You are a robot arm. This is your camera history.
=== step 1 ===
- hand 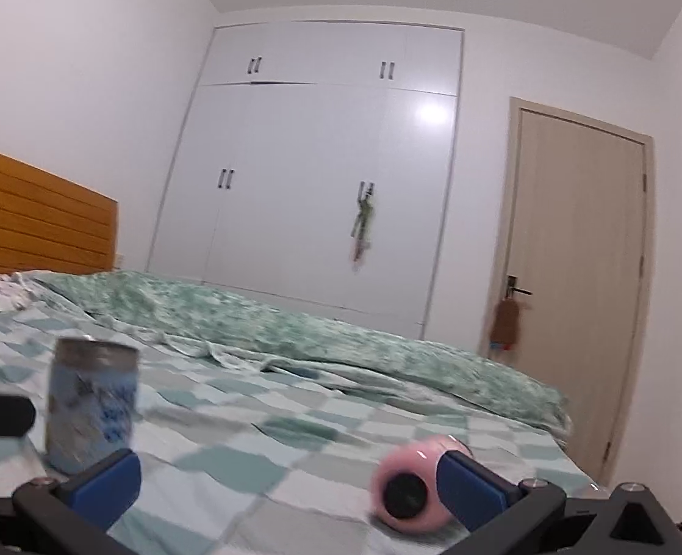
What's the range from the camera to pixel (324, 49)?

The distance between the lens and pixel (324, 49) is 2.75 m.

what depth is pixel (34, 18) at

The z-distance from the camera to pixel (34, 18) is 1.50 m.

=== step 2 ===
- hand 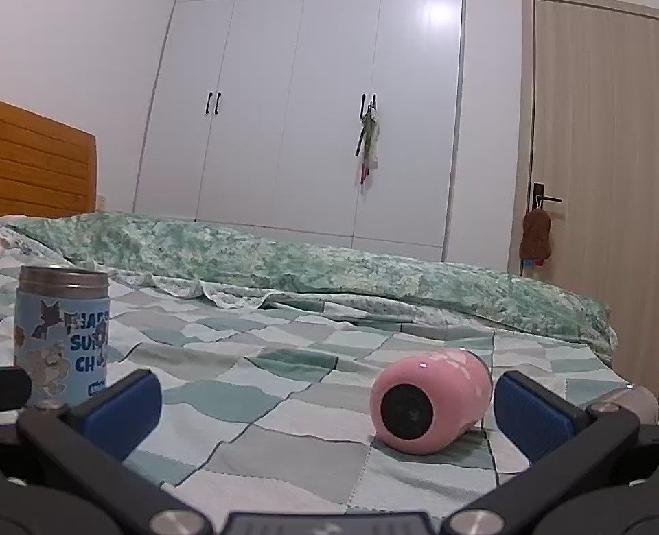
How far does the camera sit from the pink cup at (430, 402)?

The distance between the lens and the pink cup at (430, 402) is 0.38 m.

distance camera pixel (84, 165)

From where the picture was taken, pixel (84, 165) is about 2.25 m away.

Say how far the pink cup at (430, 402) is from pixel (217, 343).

A string stretched from the pink cup at (430, 402) to pixel (217, 343) would measure 0.41 m.

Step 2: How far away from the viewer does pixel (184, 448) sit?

Looking through the camera, pixel (184, 448) is about 0.34 m away.

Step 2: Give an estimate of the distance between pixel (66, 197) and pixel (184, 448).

Pixel (66, 197) and pixel (184, 448) are 2.17 m apart.

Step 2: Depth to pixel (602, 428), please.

Pixel (602, 428) has a depth from the camera of 0.08 m.

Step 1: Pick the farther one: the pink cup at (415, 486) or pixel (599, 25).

Looking at the pink cup at (415, 486) and pixel (599, 25), the one further back is pixel (599, 25).

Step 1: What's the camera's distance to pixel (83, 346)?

From where the picture was taken, pixel (83, 346) is about 0.33 m away.

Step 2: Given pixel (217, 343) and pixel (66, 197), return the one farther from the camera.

Between pixel (66, 197) and pixel (217, 343), the one that lies farther from the camera is pixel (66, 197).

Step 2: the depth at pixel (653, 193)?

The range from the camera to pixel (653, 193) is 2.10 m.

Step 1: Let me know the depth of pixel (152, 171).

Pixel (152, 171) sits 2.64 m from the camera.

